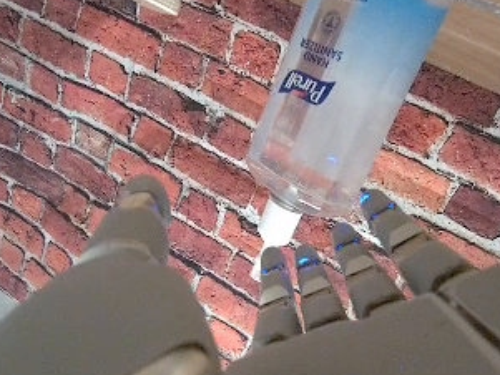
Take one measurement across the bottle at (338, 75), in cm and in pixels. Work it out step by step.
Actual size ≈ 9.1 cm
Edges: (284, 54), (403, 101)
Size in the image = √((403 - 284)² + (101 - 54)²) = 128 px
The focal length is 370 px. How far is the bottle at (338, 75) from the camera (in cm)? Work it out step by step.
Depth = focal length · actual size / size in the image = 370 · 9.1 / 128 = 26.3 cm
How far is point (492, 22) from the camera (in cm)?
32.9
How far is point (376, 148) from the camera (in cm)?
27.8
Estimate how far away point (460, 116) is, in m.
0.551
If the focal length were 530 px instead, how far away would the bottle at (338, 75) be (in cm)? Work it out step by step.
Depth = focal length · actual size / size in the image = 530 · 9.1 / 128 = 37.7 cm
